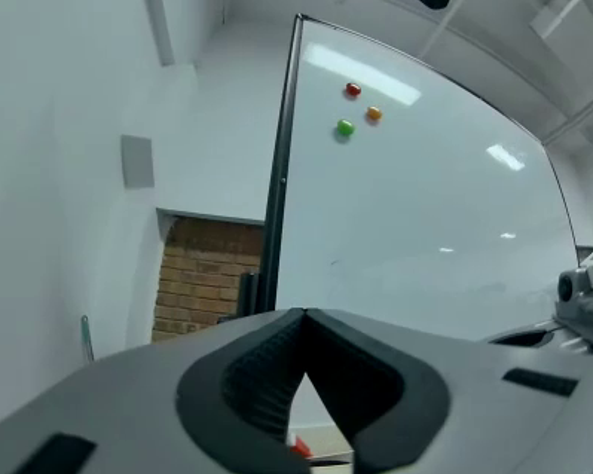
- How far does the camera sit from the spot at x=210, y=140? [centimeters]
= 99.8
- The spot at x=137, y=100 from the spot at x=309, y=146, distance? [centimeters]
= 95.0
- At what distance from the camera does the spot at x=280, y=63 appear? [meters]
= 1.204
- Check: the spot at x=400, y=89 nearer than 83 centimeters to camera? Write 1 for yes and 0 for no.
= 1
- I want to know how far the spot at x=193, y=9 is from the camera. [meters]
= 0.788
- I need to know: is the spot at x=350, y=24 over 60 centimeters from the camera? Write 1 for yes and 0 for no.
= 1
